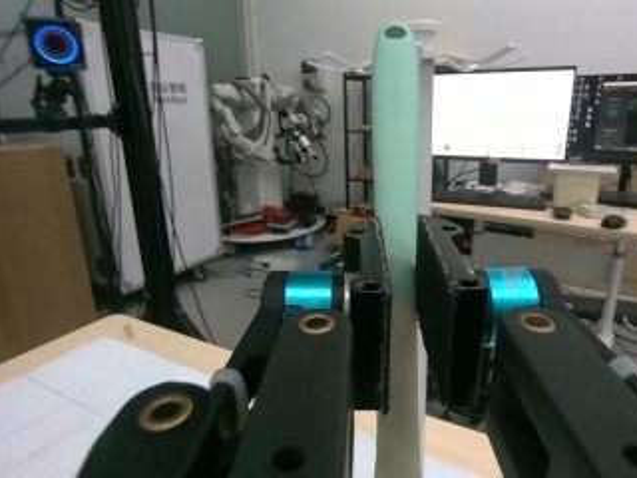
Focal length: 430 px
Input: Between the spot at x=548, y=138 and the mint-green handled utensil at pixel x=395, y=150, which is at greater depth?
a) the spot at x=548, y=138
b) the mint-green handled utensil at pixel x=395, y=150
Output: a) the spot at x=548, y=138
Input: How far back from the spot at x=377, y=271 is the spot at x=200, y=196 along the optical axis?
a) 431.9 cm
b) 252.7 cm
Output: b) 252.7 cm
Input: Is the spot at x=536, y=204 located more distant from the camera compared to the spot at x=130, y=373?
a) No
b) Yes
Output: b) Yes
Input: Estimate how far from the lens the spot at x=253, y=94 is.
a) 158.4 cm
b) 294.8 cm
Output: b) 294.8 cm
